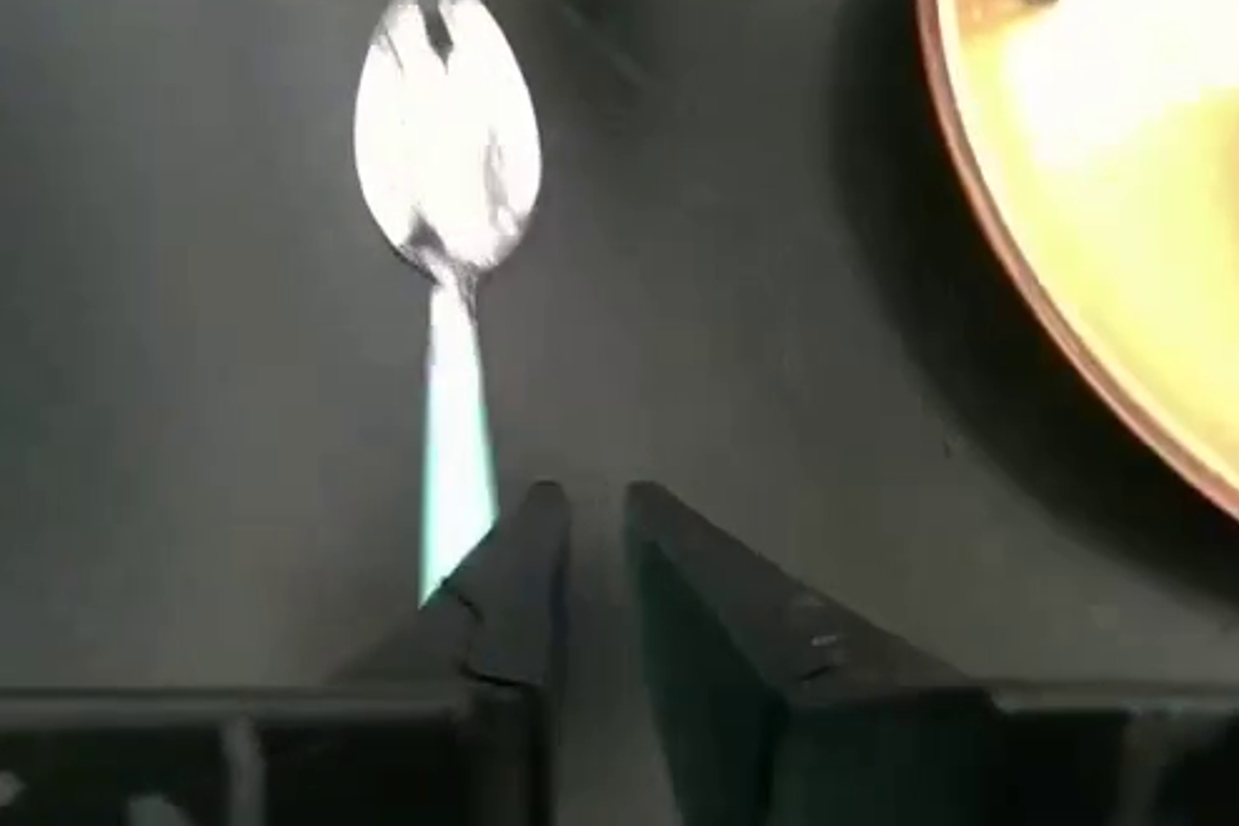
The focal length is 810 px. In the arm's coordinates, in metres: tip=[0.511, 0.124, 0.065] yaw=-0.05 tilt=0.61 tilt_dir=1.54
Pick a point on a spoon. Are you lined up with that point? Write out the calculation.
Spoon: pixel (446, 188)
Spot straight below the gripper: (578, 550)
Error right in the image ≈ -0.028 m
Error up in the image ≈ 0.076 m
Image right, in the arm's axes = (cos(yaw), sin(yaw)) = (cos(-0.05), sin(-0.05)) = (0.999, -0.050)
Image up, in the arm's axes = (-sin(yaw), cos(yaw)) = (0.050, 0.999)
Move = error right * image right + error up * image up = -0.028 * (0.999, -0.050) + 0.076 * (0.050, 0.999) = (-0.024, 0.077) m
New position = tip + move = (0.511, 0.124) + (-0.024, 0.077) = (0.487, 0.201) m
Length of the move = sqrt((-0.024)^2 + 0.077^2) = 0.081 m
Lined up (within 0.02 m)? 0.081 >= 0.02, so no
